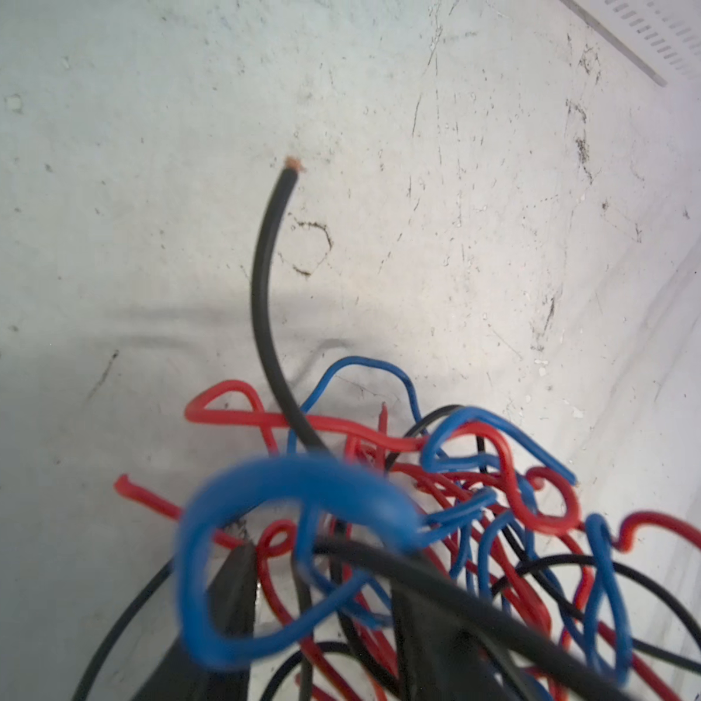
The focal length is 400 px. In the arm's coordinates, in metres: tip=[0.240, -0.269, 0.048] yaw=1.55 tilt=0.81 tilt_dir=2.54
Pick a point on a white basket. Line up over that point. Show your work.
White basket: at (694, 37)
Where the gripper would land: (276, 543)
Offset right in the image ~ 0.273 m
Offset up in the image ~ 0.269 m
Image right, in the arm's axes = (cos(yaw), sin(yaw)) = (cos(1.55), sin(1.55)) = (0.021, 1.000)
Image up, in the arm's axes = (-sin(yaw), cos(yaw)) = (-1.000, 0.021)
Move = offset right * image right + offset up * image up = 0.273 * (0.021, 1.000) + 0.269 * (-1.000, 0.021) = (-0.263, 0.279) m
Goal = tip + move = (0.240, -0.269) + (-0.263, 0.279) = (-0.023, 0.010) m
Distance to move = sqrt((-0.263)**2 + 0.279**2) = 0.383 m
Lined up already (within 0.02 m)? 0.383 >= 0.02, so no
